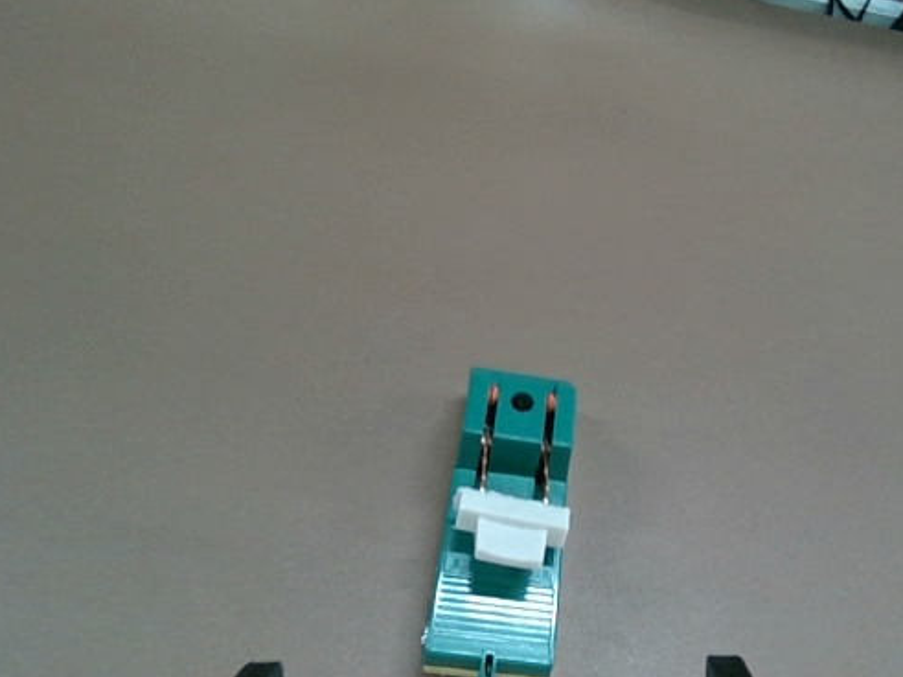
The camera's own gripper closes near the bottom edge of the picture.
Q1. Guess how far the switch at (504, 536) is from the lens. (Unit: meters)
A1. Roughly 0.228 m from the viewpoint.

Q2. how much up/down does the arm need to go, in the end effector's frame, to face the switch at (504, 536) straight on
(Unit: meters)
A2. A correction of 0.015 m up.

